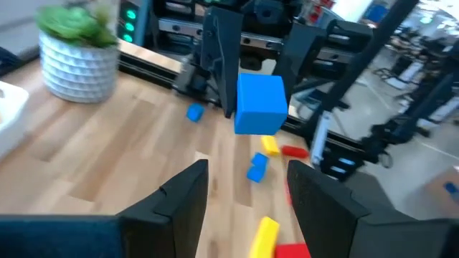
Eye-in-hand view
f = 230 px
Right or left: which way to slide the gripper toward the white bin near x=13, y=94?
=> left
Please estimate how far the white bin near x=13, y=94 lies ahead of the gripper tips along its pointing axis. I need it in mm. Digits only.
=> 254
